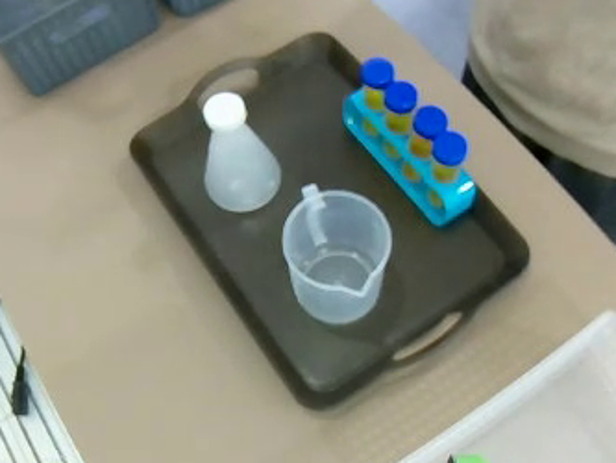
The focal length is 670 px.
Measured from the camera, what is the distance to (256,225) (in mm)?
727

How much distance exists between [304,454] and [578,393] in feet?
0.925

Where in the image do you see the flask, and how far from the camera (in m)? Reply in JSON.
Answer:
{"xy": [237, 154], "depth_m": 0.661}

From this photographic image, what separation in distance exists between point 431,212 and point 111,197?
0.363m

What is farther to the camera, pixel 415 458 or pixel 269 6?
pixel 269 6

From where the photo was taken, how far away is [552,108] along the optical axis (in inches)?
30.84

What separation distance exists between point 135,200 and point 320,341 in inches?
10.68

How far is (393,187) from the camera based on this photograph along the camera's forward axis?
740 mm

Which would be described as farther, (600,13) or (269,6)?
(269,6)

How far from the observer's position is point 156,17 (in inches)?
33.41

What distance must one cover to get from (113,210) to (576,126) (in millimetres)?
560

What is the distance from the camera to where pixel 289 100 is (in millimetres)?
801

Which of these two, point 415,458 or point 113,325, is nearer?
point 415,458

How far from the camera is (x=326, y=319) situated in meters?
0.652

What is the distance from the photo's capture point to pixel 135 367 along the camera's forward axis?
2.186 ft

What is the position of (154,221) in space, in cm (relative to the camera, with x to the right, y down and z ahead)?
(-17.2, -1.3, 74.3)

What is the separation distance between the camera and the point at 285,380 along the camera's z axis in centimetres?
62.3

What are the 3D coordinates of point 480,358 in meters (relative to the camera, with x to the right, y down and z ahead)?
(0.174, 0.125, 0.653)
